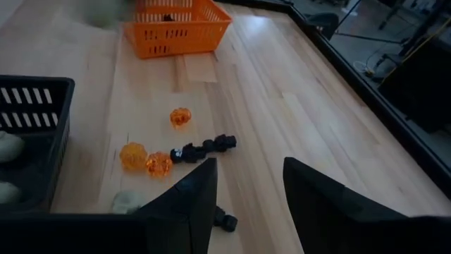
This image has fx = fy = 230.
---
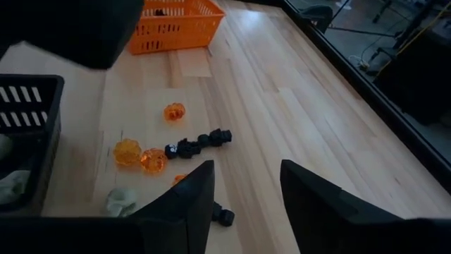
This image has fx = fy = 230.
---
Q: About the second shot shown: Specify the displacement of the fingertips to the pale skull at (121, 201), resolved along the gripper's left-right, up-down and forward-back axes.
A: left by 8.8 centimeters; down by 5.3 centimeters; forward by 4.1 centimeters
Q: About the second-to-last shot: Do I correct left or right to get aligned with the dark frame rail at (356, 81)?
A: right
